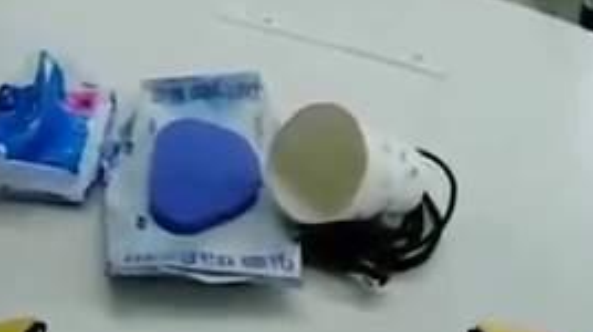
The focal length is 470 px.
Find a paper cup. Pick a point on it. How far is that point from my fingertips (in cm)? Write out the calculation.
Where the fingertips would meet: at (288, 315), depth ≈ 12.8 cm
Paper cup: at (333, 171), depth ≈ 24.9 cm
Forward = object depth − fingertip depth = 24.9 − 12.8 = 12.1 cm
Right of the fingertips ≈ 3.4 cm
Down from the fingertips ≈ -3.0 cm
Straight-line distance = √(forward² + right² + down²) = √(12.1² + 3.4² + (-3.0)²) = 12.9 cm
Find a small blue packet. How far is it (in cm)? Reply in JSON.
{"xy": [38, 144], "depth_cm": 29.7}
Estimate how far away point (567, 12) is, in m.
2.93
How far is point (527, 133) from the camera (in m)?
0.43
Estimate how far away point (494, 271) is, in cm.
27.1
